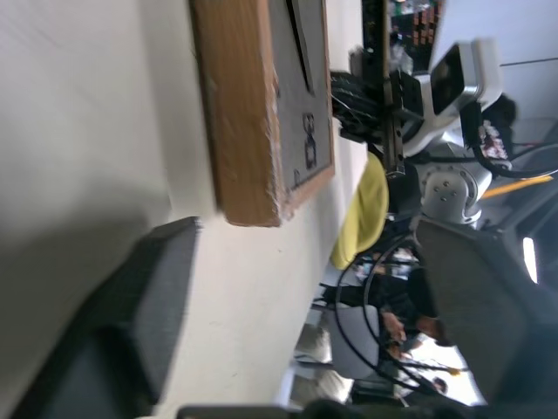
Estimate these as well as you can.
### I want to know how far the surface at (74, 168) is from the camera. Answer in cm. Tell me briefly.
The depth of the surface at (74, 168) is 8 cm.

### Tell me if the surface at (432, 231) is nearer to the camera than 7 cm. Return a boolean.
False

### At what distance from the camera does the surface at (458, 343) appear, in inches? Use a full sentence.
The camera sees the surface at (458, 343) at a depth of 3 in.

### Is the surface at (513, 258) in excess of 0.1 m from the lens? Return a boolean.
False

